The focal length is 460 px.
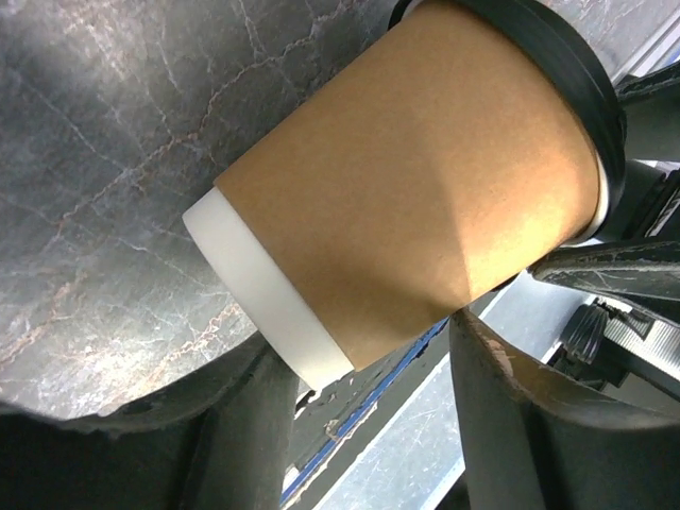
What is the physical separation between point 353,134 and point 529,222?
0.05m

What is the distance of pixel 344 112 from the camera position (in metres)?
0.11

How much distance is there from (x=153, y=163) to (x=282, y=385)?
0.07 meters

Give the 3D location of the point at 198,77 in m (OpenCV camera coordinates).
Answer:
(-0.036, -0.046, 0.121)

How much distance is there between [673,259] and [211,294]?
140mm

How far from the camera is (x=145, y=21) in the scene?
4.20 inches

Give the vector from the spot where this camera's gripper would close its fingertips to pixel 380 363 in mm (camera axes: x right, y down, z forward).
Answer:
(15, 50, 142)

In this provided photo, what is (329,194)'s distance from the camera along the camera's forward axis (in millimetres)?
102

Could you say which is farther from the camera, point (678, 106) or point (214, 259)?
point (678, 106)

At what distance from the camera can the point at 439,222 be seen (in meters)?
0.10

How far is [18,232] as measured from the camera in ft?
0.37

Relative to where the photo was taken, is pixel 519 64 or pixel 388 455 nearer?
pixel 519 64

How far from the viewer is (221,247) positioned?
10.4 cm

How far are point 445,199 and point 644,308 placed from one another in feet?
0.29

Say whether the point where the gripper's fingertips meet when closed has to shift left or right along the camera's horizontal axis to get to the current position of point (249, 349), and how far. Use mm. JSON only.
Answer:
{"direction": "left", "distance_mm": 32}

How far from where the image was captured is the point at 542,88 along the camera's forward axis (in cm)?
10.0

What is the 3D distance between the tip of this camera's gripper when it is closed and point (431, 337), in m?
0.18

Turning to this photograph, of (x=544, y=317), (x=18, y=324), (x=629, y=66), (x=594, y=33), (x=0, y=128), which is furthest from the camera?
(x=544, y=317)

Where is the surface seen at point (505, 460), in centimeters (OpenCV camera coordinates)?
(2.8, 3.4, 7.4)

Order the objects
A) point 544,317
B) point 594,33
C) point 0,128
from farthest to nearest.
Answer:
point 544,317
point 594,33
point 0,128

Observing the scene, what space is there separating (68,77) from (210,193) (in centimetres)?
3.7

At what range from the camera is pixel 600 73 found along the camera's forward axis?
0.10 meters

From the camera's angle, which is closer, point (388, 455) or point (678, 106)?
point (678, 106)

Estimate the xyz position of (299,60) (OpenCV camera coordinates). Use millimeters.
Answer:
(-12, -58, 138)

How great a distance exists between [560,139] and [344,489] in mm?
325

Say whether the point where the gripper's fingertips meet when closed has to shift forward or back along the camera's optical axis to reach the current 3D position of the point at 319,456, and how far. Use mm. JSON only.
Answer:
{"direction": "forward", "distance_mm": 139}

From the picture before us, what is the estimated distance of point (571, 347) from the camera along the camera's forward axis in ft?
2.31
